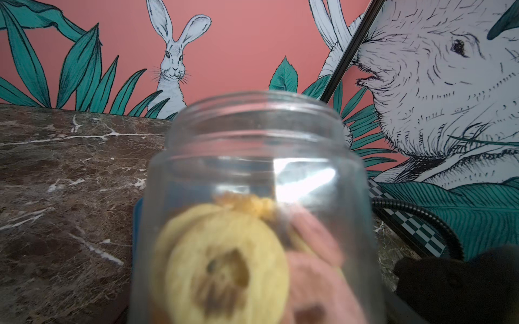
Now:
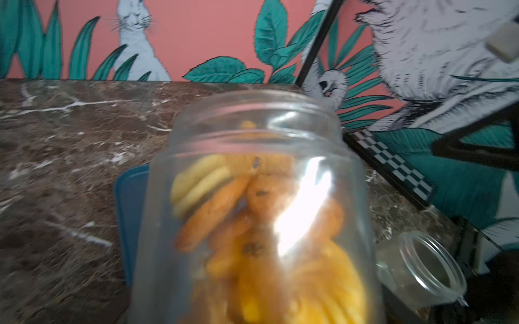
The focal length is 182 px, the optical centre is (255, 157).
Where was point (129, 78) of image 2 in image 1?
[158, 116]
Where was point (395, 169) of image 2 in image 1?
[403, 222]
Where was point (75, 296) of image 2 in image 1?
[81, 311]
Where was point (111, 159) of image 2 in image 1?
[134, 184]
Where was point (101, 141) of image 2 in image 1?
[128, 166]
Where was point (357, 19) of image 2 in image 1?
[358, 83]
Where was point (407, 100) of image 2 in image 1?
[410, 155]
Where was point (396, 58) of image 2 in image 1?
[396, 117]
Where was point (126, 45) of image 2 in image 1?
[162, 91]
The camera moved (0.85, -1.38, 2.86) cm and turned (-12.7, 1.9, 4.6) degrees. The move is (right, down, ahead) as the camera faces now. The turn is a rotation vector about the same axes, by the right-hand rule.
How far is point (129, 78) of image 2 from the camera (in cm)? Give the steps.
Same point in image 1: (158, 116)
Lens distortion: small
Without the rotation = (158, 116) rotated by (12.7, -1.9, -4.6) degrees = (137, 79)
Parallax in x = 137 − 129 = 8 px, too small to triangulate
Depth by eye ≈ 49.4 cm
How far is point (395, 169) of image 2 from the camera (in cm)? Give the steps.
Same point in image 1: (403, 222)
Lens distortion: small
Without the rotation = (403, 222) rotated by (12.7, -1.9, -4.6) degrees = (390, 167)
Parallax in x = 390 − 395 = -5 px, too small to triangulate
Depth by eye ≈ 54.8 cm
